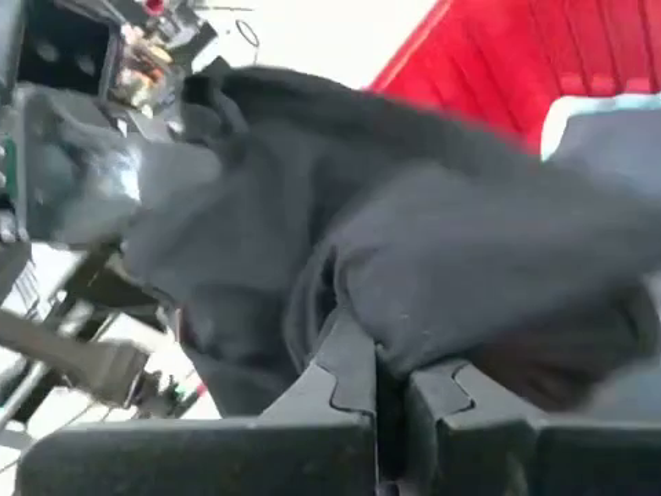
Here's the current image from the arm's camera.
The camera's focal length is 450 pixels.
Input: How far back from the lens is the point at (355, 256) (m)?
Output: 0.11m
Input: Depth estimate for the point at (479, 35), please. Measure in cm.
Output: 41cm
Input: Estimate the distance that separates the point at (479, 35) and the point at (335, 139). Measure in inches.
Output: 13in
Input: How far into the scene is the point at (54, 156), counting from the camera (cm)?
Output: 16cm
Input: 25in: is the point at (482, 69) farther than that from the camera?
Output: no
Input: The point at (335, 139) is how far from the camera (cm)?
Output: 15cm
